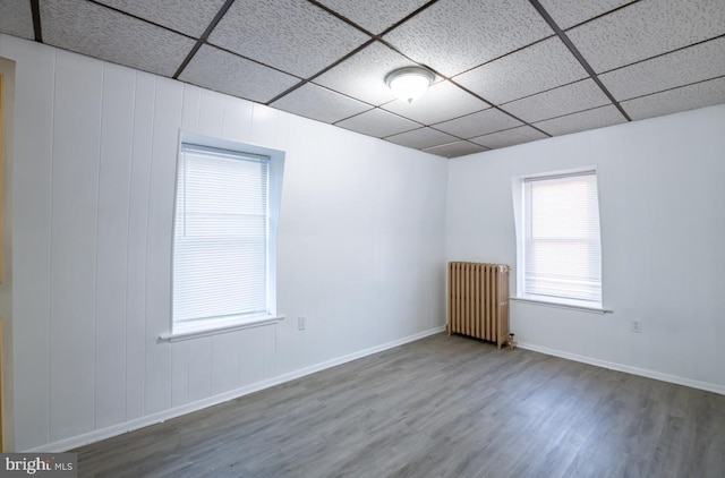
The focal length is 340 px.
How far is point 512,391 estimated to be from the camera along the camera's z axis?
312 cm

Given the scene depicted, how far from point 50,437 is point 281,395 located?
1546 mm

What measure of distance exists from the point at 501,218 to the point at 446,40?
3014 millimetres

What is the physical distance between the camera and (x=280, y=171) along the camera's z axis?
3.28 metres

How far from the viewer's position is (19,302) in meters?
2.06

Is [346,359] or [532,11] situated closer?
[532,11]

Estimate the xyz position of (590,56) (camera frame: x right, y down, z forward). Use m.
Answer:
(1.49, -1.19, 2.18)

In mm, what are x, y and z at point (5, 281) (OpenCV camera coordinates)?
(-2135, 254, 2002)

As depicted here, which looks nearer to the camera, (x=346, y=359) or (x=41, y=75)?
(x=41, y=75)

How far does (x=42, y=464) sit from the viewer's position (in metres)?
2.02

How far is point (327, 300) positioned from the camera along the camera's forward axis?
3658 mm

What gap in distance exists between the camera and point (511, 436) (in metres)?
2.40

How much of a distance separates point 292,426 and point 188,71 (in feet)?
8.97

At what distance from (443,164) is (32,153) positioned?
14.4 feet

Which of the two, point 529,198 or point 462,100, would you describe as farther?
point 529,198

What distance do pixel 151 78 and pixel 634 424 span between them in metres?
4.47

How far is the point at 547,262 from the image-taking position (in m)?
4.30

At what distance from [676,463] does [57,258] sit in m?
4.18

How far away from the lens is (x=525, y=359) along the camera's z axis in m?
3.93

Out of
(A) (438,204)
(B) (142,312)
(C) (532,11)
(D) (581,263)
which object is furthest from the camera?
(A) (438,204)

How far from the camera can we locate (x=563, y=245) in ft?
13.7

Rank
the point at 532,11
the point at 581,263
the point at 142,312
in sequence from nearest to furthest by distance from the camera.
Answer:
the point at 532,11, the point at 142,312, the point at 581,263

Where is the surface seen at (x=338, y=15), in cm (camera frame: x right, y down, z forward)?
(-13, -119, 179)
